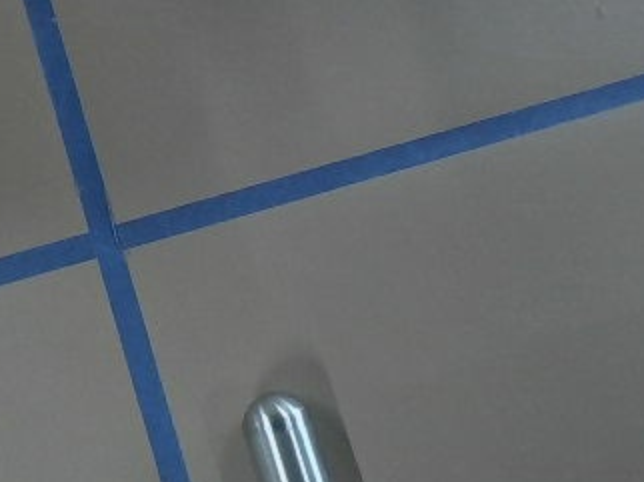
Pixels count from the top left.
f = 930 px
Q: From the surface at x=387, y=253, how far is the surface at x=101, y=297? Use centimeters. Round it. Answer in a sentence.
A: distance from the surface at x=387, y=253 to the surface at x=101, y=297 is roughly 11 cm
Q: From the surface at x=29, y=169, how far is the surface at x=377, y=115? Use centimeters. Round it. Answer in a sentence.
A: distance from the surface at x=29, y=169 to the surface at x=377, y=115 is roughly 13 cm
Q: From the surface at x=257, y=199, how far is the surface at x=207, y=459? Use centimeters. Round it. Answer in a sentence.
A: distance from the surface at x=257, y=199 to the surface at x=207, y=459 is roughly 10 cm
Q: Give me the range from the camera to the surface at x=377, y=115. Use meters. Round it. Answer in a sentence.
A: Relative to the camera, the surface at x=377, y=115 sits at a depth of 0.35 m.
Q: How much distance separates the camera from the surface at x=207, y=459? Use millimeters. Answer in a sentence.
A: Measured from the camera, the surface at x=207, y=459 is 334 mm away.
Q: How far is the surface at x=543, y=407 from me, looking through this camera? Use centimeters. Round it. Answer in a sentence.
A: From the viewpoint of this photo, the surface at x=543, y=407 is 35 cm away.
